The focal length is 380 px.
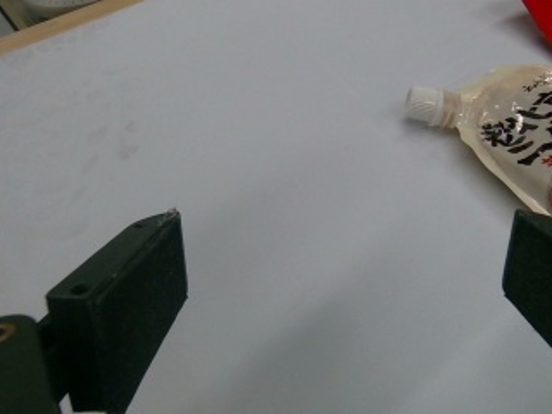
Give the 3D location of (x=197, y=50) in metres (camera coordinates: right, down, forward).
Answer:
(-0.058, -0.117, 0.284)

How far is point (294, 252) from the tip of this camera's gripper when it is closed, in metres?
0.061

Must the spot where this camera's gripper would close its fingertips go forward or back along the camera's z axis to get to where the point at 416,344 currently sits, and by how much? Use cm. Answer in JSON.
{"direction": "forward", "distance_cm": 2.6}

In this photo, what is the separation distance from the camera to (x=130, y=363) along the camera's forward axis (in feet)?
0.243

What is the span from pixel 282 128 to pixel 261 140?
15mm

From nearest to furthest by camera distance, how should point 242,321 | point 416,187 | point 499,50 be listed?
1. point 242,321
2. point 416,187
3. point 499,50

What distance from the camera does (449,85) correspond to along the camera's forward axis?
0.222 metres

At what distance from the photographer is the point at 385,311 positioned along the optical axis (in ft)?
0.486

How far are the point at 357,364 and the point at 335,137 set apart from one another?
0.122 metres

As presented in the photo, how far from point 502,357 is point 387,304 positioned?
4.5cm

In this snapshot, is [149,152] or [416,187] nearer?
[416,187]

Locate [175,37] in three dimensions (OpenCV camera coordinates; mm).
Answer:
(-79, -134, 301)

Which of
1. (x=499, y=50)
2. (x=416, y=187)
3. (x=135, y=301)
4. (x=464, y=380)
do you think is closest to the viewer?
(x=135, y=301)

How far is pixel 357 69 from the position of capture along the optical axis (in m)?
0.243

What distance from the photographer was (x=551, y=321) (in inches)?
3.01

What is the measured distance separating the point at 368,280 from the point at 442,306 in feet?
0.102

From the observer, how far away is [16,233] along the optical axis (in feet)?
0.664

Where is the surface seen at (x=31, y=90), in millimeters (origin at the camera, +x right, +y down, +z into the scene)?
(-175, -84, 281)

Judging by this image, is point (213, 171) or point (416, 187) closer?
point (416, 187)

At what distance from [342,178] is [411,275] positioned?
0.201ft

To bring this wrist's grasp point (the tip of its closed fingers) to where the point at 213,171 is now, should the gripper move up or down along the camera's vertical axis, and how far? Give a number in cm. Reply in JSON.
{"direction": "up", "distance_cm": 2.7}

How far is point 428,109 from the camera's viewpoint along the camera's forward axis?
0.192 m

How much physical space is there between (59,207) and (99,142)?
49 millimetres

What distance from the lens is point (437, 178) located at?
0.597 feet

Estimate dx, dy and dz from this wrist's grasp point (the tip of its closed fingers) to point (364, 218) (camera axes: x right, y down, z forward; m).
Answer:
(0.024, -0.002, 0.063)

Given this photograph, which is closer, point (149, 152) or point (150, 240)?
point (150, 240)

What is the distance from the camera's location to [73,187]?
0.217 metres
